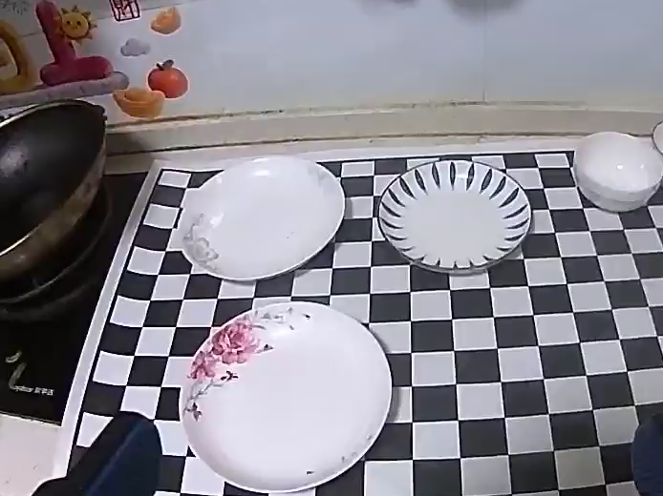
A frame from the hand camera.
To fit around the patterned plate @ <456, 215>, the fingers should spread 0.18 meters.
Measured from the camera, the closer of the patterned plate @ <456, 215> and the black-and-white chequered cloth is the black-and-white chequered cloth.
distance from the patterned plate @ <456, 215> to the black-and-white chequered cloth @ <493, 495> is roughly 0.34 meters
